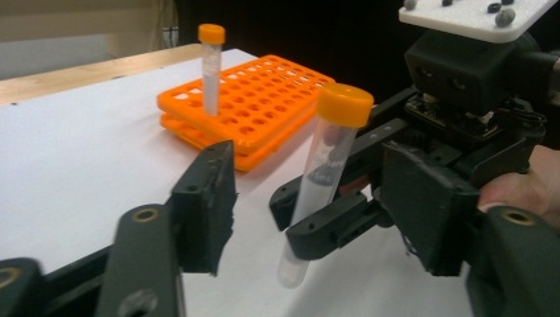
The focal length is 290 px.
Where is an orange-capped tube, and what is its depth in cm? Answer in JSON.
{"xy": [210, 31], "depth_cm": 23.9}
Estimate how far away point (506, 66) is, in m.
0.119
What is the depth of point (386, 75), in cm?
99.9
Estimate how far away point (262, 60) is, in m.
0.444
